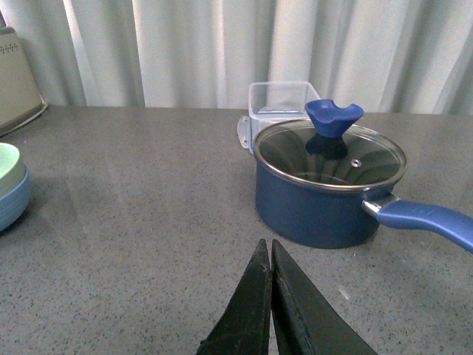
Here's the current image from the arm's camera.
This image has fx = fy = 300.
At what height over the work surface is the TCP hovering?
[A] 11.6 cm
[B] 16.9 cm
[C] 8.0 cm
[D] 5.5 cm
[B] 16.9 cm

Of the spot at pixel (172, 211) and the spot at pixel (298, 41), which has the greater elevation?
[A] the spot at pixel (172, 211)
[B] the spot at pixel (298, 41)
[B] the spot at pixel (298, 41)

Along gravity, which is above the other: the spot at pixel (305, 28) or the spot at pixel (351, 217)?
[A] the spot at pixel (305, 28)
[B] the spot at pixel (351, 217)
[A] the spot at pixel (305, 28)

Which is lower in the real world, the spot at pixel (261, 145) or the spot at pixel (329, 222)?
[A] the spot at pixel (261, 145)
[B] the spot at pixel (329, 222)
[B] the spot at pixel (329, 222)

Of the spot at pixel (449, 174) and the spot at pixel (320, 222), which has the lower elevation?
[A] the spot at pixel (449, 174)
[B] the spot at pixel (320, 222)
[A] the spot at pixel (449, 174)

